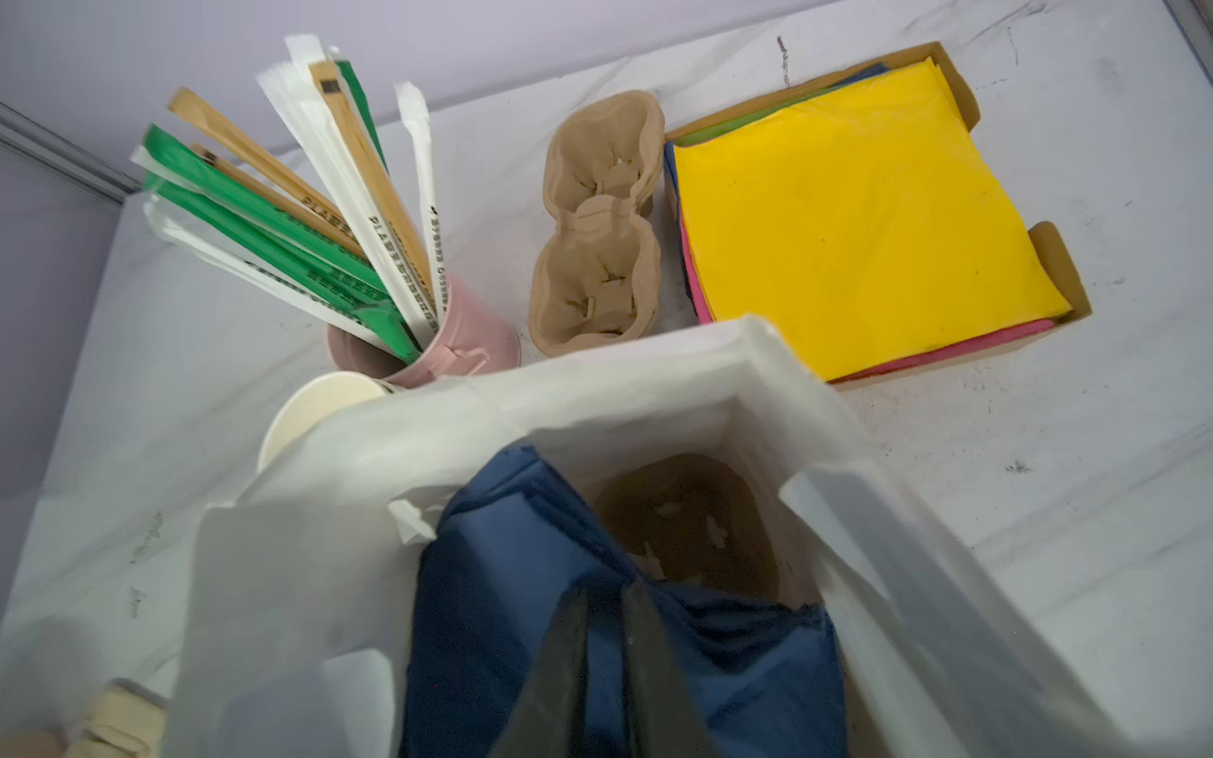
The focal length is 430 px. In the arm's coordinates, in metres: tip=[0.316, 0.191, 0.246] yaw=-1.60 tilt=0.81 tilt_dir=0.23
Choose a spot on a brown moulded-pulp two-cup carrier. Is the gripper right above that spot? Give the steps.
Brown moulded-pulp two-cup carrier: at (596, 282)
Going straight down, the gripper lands at: (601, 612)
Gap right in the picture ≈ -0.060 m
Gap up in the picture ≈ 0.193 m
Picture right, in the arm's axes = (cos(yaw), sin(yaw)) = (cos(-1.60), sin(-1.60)) = (-0.029, -1.000)
Picture up, in the arm's axes = (-sin(yaw), cos(yaw)) = (1.000, -0.029)
Move = gap right × picture right + gap up × picture up = -0.060 × (-0.029, -1.000) + 0.193 × (1.000, -0.029) = (0.195, 0.054) m
Target = tip + move = (0.316, 0.191) + (0.195, 0.054) = (0.511, 0.245) m
Distance to move = √(0.195² + 0.054²) = 0.202 m
Lined up (within 0.02 m)? 0.202 ≥ 0.02, so no
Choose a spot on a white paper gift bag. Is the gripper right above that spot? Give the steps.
White paper gift bag: at (305, 556)
Going straight down, the gripper lands at: (601, 612)
Gap right in the picture ≈ -0.062 m
Gap up in the picture ≈ 0.010 m
Picture right, in the arm's axes = (cos(yaw), sin(yaw)) = (cos(-1.60), sin(-1.60)) = (-0.029, -1.000)
Picture up, in the arm's axes = (-sin(yaw), cos(yaw)) = (1.000, -0.029)
Move = gap right × picture right + gap up × picture up = -0.062 × (-0.029, -1.000) + 0.010 × (1.000, -0.029) = (0.012, 0.062) m
Target = tip + move = (0.316, 0.191) + (0.012, 0.062) = (0.328, 0.253) m
Distance to move = √(0.012² + 0.062²) = 0.063 m
Lined up (within 0.02 m)? 0.063 ≥ 0.02, so no
